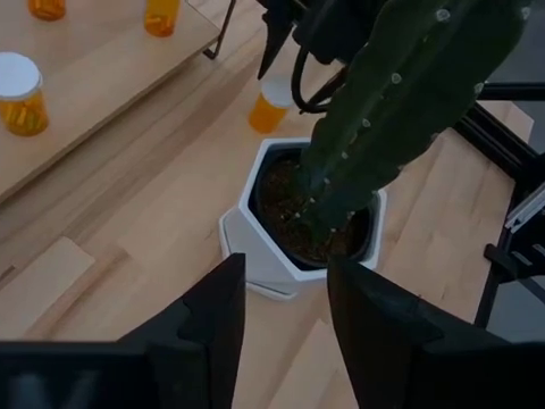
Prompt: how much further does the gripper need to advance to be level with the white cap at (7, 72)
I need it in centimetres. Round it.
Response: Approximately 22 centimetres.

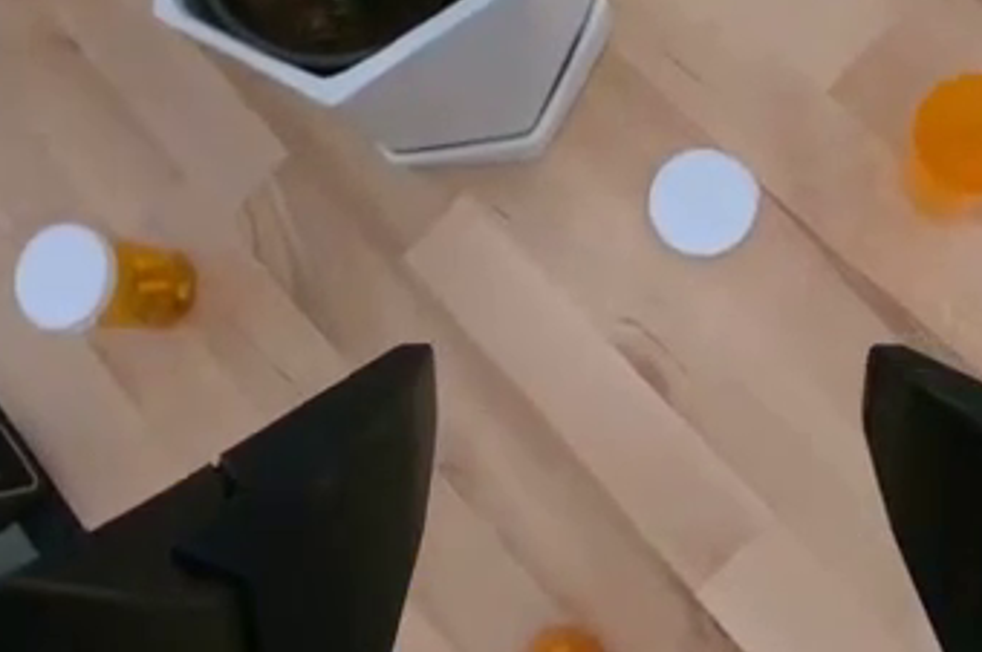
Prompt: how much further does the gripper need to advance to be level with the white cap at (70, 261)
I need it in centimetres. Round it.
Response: Approximately 26 centimetres.

